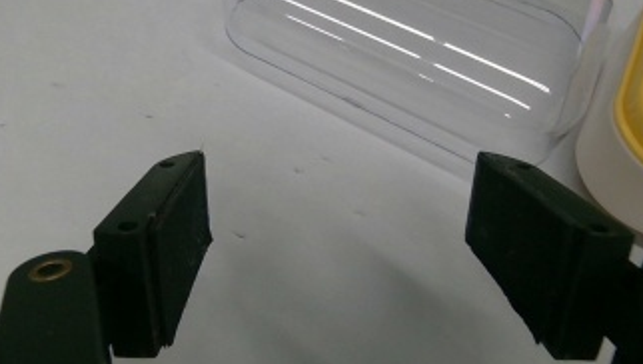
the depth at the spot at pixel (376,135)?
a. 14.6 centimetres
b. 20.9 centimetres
a. 14.6 centimetres
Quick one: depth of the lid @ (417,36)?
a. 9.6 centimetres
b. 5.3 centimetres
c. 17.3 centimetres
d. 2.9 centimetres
c. 17.3 centimetres
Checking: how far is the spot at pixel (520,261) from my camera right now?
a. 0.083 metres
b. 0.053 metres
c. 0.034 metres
a. 0.083 metres
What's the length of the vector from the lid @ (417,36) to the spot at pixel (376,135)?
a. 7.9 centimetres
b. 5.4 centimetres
b. 5.4 centimetres
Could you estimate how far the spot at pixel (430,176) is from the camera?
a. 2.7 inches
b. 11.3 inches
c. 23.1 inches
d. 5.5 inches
d. 5.5 inches
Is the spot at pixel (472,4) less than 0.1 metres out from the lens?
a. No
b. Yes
a. No
